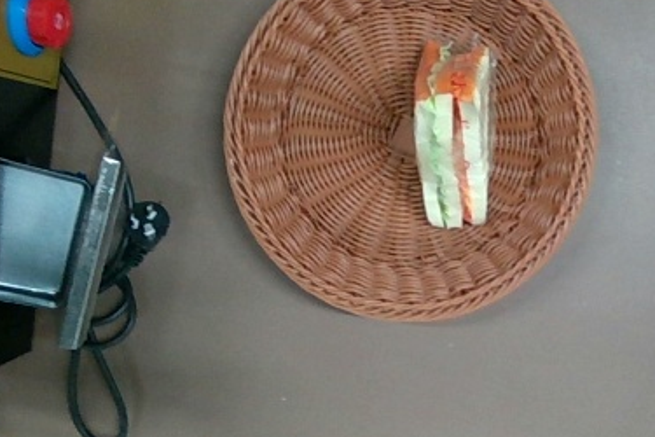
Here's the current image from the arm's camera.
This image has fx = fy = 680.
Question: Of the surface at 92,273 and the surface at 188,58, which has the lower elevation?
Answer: the surface at 188,58

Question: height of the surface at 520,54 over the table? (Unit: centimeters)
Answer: 2.1 cm

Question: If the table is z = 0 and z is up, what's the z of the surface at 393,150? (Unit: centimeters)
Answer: 1.5 cm

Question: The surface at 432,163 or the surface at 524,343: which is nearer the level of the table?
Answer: the surface at 524,343

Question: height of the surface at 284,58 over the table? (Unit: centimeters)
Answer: 2.6 cm

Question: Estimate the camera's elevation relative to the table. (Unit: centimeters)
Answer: 59.3 cm

